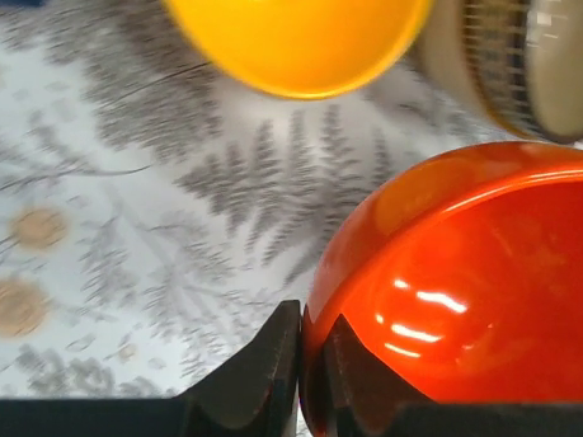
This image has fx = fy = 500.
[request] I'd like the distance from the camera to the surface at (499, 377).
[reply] About 163 millimetres from the camera.
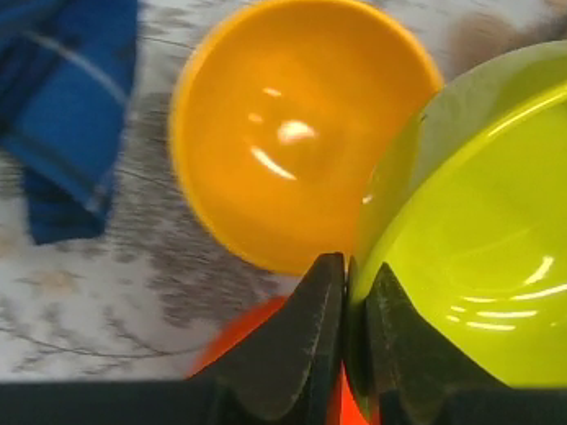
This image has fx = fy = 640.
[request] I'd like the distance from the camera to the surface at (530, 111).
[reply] About 103 millimetres from the camera.
